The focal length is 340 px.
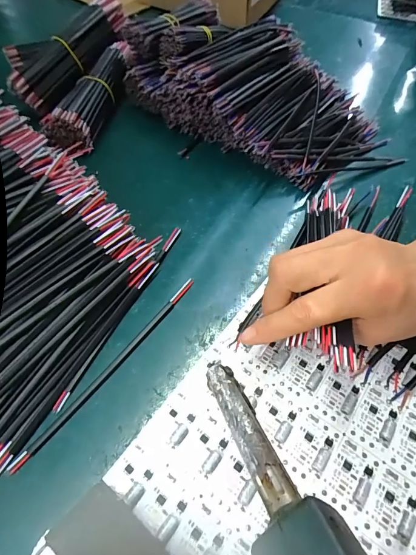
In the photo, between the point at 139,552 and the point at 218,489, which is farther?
the point at 218,489

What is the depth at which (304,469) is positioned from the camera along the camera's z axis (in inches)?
7.92

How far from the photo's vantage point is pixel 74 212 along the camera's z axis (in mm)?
261

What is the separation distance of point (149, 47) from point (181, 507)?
45.6 cm

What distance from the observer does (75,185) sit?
0.898 ft

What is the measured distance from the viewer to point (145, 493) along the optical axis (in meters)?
0.195

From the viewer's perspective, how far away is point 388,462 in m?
0.203

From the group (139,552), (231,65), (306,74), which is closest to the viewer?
(139,552)

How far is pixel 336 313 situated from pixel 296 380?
0.212 ft

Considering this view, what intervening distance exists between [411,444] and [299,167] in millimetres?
251

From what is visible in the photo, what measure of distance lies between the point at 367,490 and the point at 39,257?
10.14 inches

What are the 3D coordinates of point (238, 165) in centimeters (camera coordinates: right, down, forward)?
(3.2, -12.0, 36.7)

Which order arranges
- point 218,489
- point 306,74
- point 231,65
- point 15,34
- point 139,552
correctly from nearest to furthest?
point 139,552, point 218,489, point 231,65, point 306,74, point 15,34

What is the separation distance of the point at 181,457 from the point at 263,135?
292mm

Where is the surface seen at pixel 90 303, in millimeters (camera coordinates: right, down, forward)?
(-86, 19, 249)

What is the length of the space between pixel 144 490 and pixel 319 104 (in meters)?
0.395

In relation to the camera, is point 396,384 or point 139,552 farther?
point 396,384

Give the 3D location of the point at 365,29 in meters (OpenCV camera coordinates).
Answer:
(0.252, -0.395, 0.544)

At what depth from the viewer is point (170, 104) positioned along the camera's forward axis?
1.210ft

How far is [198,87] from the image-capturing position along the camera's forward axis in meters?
0.319

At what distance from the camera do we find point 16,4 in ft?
2.058

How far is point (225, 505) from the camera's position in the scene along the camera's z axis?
192 mm
